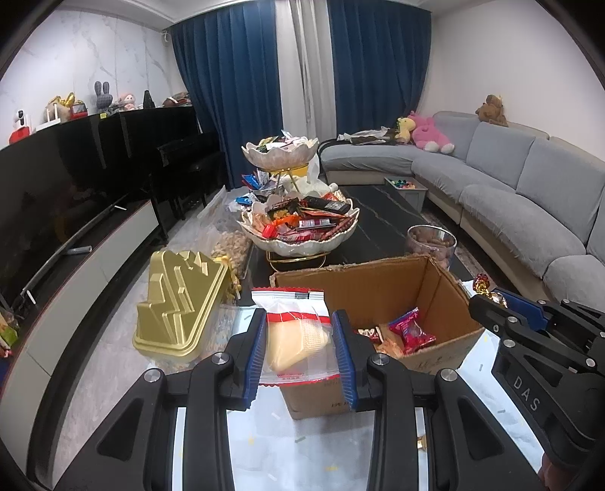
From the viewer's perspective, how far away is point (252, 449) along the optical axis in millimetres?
229

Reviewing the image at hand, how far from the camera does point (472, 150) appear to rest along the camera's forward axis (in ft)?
4.771

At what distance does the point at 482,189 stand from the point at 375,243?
883 millimetres

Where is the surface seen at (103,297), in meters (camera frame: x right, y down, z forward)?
(-1.067, 0.222, 0.913)

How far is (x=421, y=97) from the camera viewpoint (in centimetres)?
202.8

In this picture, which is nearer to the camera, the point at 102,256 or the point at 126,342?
the point at 126,342

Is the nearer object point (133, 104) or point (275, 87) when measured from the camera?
point (133, 104)

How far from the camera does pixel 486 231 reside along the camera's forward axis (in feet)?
2.971

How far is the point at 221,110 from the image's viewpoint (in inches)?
81.79

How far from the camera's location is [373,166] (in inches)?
67.72

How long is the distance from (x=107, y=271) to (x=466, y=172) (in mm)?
2315

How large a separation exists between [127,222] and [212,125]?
66.00 inches

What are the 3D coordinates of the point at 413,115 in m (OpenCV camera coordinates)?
(1.283, -1.613, 2.056)

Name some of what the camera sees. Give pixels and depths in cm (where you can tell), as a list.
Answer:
- gold tin [177,301]: 29.2 cm
- clear packet [297,332]

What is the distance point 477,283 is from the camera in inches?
5.36

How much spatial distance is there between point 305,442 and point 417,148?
2.430 metres

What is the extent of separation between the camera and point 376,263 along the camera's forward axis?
30.4 centimetres

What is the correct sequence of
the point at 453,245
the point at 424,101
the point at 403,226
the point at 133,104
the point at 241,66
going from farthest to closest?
1. the point at 424,101
2. the point at 241,66
3. the point at 133,104
4. the point at 403,226
5. the point at 453,245
